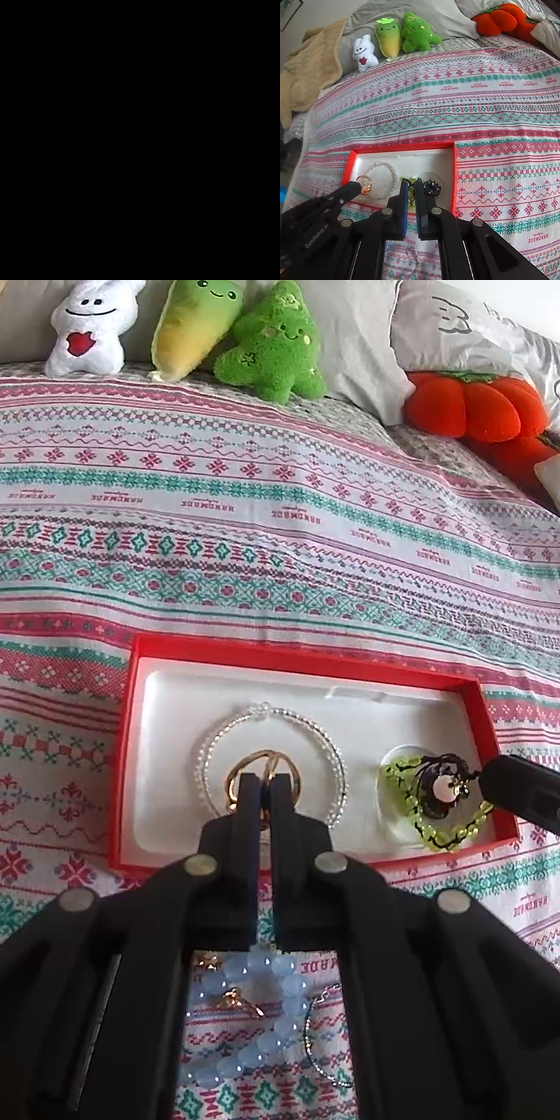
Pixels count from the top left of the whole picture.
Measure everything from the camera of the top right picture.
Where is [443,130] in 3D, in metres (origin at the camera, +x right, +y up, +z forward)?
(0.041, 0.017, 0.231)

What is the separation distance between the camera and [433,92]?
299mm

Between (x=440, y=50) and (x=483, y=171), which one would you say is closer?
(x=483, y=171)

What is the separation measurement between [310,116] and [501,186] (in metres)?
0.827

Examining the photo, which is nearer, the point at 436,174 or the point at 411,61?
the point at 436,174

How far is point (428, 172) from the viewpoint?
0.176 meters

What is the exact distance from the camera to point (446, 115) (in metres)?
0.247

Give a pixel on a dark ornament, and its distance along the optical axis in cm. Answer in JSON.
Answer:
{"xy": [431, 188], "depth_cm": 15.2}

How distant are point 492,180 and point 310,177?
1.437 feet

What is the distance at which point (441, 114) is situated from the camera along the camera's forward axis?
0.829 feet

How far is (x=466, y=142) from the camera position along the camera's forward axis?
21.4 centimetres

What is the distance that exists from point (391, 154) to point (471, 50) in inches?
15.22

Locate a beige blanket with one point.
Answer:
(307, 71)

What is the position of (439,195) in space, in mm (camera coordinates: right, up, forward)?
(25, -67, 149)

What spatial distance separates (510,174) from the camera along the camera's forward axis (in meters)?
0.161

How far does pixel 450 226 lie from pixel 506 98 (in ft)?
0.941

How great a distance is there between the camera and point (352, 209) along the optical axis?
20.7 centimetres

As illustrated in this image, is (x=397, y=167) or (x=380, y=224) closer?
(x=380, y=224)

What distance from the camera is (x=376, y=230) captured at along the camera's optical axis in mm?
57
